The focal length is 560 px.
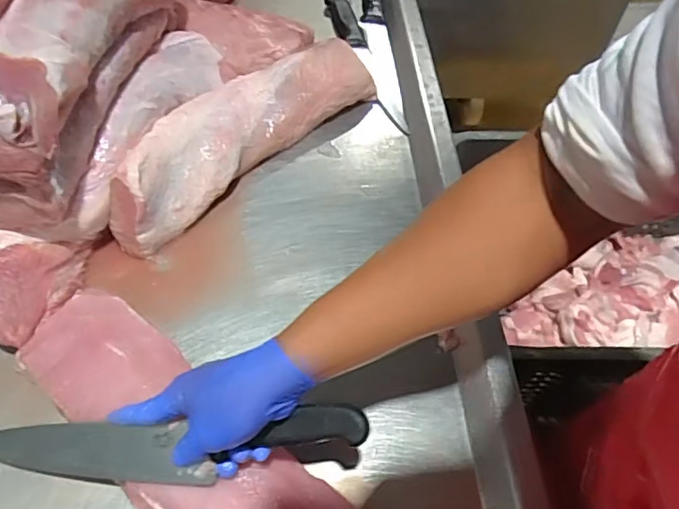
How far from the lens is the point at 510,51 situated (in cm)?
157.4

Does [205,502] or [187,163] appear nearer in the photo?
[205,502]

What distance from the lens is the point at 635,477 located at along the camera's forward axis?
37.9cm

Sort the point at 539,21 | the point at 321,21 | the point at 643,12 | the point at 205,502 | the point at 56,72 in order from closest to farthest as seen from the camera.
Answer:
the point at 205,502 < the point at 56,72 < the point at 321,21 < the point at 539,21 < the point at 643,12

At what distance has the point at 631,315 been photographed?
0.861 m

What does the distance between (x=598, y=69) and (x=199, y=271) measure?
0.441 meters

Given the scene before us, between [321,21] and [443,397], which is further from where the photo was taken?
[321,21]

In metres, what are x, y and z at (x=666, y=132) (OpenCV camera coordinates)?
(0.158, -0.059, 0.282)

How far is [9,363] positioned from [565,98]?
548mm

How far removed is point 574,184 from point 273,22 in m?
0.589

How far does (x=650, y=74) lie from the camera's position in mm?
282

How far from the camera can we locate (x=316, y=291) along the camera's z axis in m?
0.610

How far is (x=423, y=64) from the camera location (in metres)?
0.797

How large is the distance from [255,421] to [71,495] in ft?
0.725

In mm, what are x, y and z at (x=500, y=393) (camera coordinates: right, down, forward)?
(148, 129, 527)

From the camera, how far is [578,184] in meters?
0.332

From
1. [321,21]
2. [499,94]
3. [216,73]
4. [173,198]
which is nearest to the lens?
[173,198]

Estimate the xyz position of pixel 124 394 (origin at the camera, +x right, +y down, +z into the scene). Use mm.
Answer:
(-195, 127, 492)

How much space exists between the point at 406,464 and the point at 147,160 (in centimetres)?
41.0

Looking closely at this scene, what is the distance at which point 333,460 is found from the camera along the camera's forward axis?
0.510 m

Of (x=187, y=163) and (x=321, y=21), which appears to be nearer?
(x=187, y=163)

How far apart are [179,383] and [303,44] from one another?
538 mm

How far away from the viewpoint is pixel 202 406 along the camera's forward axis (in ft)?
1.344
